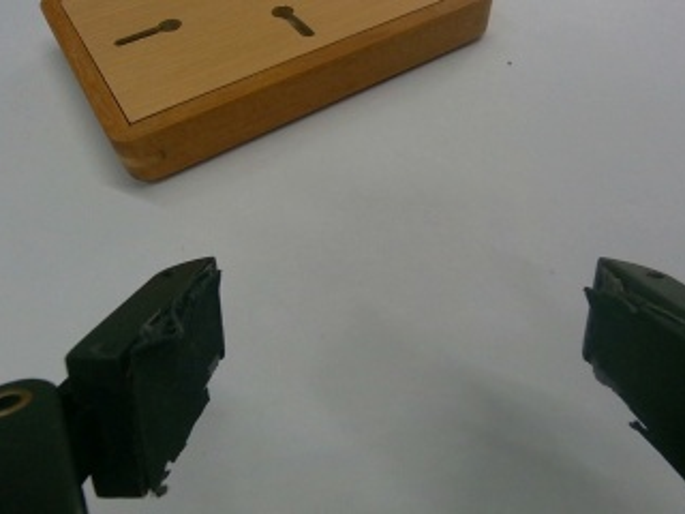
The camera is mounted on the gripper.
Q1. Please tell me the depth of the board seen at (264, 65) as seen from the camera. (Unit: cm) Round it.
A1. 18cm

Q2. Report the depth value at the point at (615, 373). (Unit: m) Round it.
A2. 0.08m

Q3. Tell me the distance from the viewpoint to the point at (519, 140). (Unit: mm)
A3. 181mm

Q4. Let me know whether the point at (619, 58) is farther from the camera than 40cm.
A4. nope

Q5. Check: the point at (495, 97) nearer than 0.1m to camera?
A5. nope

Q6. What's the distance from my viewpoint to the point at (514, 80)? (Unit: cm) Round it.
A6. 20cm

